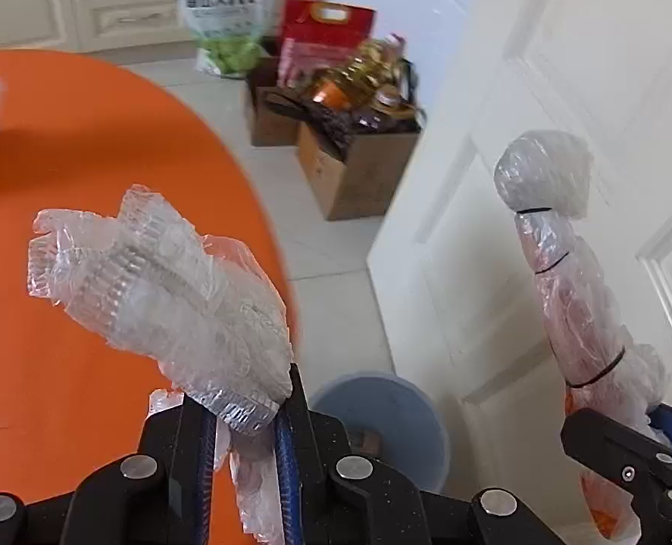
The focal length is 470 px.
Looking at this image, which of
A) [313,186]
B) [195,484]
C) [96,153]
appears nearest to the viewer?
[195,484]

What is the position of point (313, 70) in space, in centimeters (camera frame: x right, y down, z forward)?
(-4.2, -49.3, 109.3)

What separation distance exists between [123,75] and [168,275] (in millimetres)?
327

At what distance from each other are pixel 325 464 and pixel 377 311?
101.8cm

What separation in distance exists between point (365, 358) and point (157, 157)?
31.55 inches

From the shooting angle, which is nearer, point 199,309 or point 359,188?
point 199,309

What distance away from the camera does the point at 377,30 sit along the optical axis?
1108mm

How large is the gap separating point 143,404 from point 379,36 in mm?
1139

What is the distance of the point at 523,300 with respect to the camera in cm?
60.1

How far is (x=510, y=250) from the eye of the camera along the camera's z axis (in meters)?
0.623

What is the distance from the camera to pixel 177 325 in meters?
0.087

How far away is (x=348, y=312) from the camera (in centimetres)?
107.7

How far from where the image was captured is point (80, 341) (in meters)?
0.211

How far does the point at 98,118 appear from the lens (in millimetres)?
301

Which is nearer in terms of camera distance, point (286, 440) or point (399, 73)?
point (286, 440)

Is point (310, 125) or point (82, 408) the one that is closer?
point (82, 408)

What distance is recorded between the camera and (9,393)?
18.6cm

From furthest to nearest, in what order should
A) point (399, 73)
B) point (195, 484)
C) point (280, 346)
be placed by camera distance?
point (399, 73) > point (280, 346) > point (195, 484)

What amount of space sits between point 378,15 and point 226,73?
0.578m

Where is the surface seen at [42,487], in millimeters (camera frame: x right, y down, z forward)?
(-127, 100, 168)

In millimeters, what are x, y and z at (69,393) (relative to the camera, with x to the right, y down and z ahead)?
(-125, 60, 195)

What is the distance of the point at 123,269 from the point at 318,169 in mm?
1131

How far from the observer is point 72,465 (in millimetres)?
177
